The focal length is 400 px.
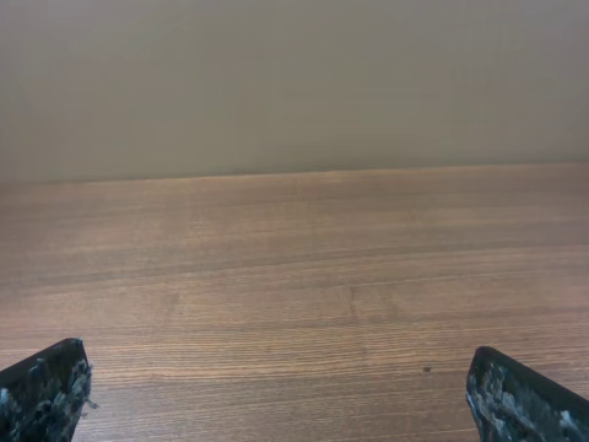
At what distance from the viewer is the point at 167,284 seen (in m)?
0.394

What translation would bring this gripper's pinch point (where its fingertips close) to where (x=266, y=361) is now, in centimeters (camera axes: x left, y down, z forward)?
(1.8, 7.5, 21.3)

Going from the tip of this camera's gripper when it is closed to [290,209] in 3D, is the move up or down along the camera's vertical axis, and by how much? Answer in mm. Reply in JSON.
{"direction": "up", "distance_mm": 49}

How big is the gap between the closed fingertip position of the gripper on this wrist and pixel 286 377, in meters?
0.217

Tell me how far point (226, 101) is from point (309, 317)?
1.200 feet

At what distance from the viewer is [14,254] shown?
44.4cm

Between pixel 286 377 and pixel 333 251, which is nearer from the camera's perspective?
pixel 286 377

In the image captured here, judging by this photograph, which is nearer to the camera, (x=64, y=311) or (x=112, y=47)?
(x=64, y=311)

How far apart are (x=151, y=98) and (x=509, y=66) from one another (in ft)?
1.714

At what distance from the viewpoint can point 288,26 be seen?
53.7cm

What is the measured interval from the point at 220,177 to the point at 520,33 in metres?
0.478

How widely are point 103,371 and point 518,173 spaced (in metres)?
0.606

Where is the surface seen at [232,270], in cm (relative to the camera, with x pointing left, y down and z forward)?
(6.4, 5.1, 41.0)

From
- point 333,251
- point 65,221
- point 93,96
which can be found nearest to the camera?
point 333,251

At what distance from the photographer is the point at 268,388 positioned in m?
0.288

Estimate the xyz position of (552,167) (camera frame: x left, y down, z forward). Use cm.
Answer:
(-40.2, -8.3, 62.5)

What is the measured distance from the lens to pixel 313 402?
0.277m

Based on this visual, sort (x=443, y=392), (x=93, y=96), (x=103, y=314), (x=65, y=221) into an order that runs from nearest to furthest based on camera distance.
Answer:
(x=443, y=392) < (x=103, y=314) < (x=65, y=221) < (x=93, y=96)

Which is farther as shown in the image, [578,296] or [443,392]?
[578,296]

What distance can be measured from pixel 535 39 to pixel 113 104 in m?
0.611

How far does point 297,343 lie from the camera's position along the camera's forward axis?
32.4 cm

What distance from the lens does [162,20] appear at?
20.59 inches

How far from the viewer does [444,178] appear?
23.49 inches

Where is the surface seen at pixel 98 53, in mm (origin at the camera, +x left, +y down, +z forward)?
(269, -231, 537)

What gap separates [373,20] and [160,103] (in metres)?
0.322

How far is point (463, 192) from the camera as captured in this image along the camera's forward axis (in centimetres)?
55.5

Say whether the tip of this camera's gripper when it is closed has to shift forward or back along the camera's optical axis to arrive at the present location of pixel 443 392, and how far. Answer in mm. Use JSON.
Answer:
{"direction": "forward", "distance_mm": 188}
